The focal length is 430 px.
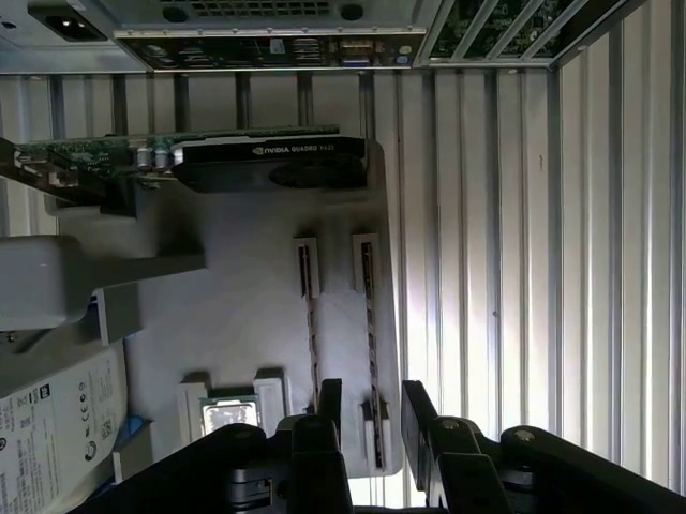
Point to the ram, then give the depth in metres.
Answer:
[370, 343], 0.267 metres

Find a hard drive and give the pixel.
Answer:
[54,429]

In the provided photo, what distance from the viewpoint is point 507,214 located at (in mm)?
270

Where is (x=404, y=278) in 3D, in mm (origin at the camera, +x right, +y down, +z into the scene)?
(39, 11, 271)

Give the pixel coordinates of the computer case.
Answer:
[269, 44]

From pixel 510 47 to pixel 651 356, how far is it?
218 mm

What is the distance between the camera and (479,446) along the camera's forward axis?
11.1 centimetres

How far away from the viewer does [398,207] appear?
0.27 meters

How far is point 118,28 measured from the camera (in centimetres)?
20.4

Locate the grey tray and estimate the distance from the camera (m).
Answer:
(248, 278), 0.264 m

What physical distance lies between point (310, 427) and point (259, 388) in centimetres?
15.9

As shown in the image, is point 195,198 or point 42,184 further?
point 195,198

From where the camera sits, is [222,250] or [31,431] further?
[222,250]

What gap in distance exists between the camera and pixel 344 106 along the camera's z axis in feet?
0.86

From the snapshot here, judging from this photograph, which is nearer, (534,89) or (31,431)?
(31,431)

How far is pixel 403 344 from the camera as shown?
27.4 centimetres

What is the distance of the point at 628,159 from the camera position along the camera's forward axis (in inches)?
10.64

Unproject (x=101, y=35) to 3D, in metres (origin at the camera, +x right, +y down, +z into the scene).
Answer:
(-0.137, -0.128, 0.236)

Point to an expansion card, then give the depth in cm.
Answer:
(269, 161), 19.0 cm

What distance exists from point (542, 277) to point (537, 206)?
0.05 m

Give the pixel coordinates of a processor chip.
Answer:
[227,413]

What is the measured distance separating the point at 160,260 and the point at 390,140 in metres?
0.15

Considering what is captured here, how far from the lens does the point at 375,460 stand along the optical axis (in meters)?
0.25
